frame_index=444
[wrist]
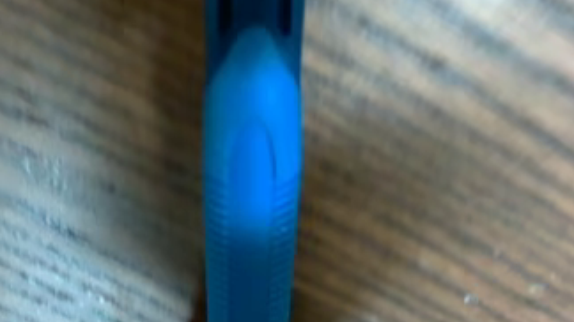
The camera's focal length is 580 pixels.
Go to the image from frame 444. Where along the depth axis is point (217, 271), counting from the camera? 71 millimetres.
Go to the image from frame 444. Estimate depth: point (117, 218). 79 millimetres.
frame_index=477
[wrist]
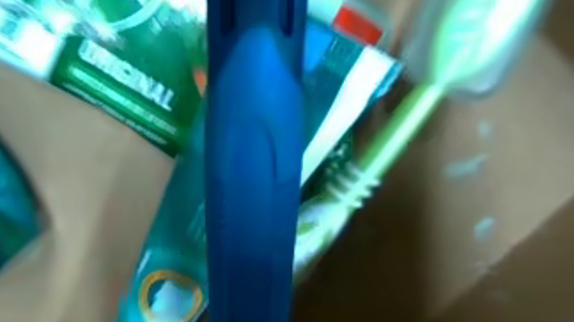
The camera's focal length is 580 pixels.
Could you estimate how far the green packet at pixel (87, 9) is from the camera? 125 millimetres.
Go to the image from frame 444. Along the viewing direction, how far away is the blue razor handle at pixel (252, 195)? 65 millimetres.
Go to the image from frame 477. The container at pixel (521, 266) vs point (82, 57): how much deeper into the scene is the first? 34 millimetres.
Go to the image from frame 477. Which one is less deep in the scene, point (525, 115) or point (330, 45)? Point (330, 45).
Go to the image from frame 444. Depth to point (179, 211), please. 79 millimetres.
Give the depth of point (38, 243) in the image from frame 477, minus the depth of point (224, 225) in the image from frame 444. 94 millimetres.
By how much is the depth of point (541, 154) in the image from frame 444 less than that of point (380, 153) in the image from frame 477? 42 millimetres.
